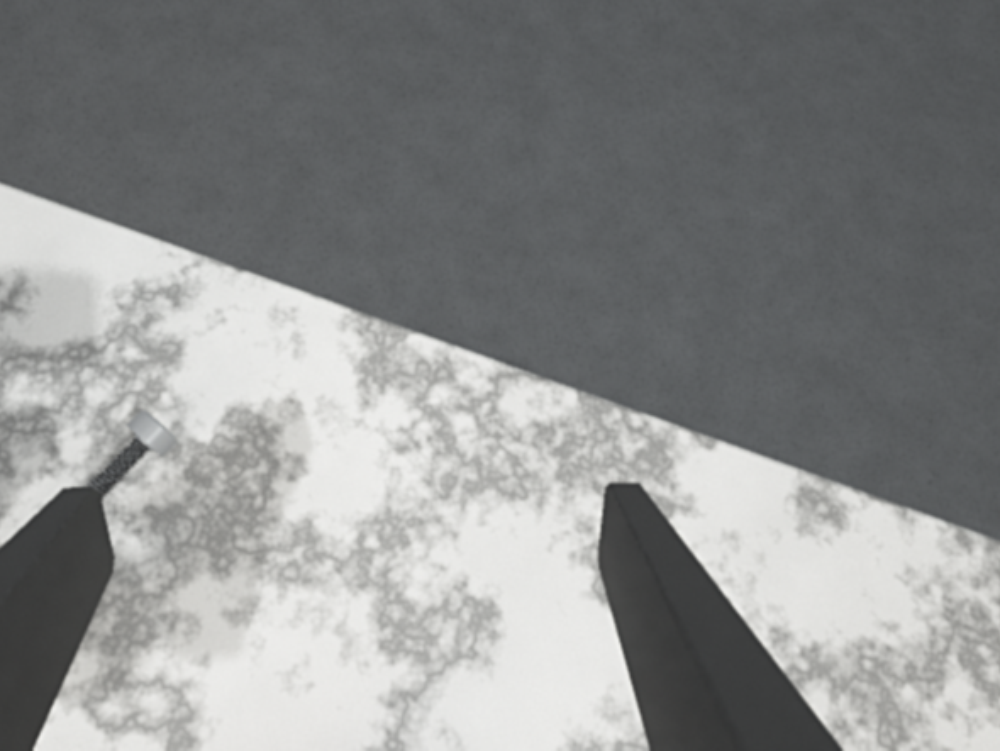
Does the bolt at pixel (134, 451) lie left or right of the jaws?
Left, no doubt.

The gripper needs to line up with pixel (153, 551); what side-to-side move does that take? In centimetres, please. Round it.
7 cm left or so.

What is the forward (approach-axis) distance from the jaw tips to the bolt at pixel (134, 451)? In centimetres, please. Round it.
10 cm.

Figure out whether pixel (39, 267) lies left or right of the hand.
left

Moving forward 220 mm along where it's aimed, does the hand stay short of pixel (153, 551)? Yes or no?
no

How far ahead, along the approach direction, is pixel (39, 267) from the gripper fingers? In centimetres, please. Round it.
Pixel (39, 267): 15 cm.

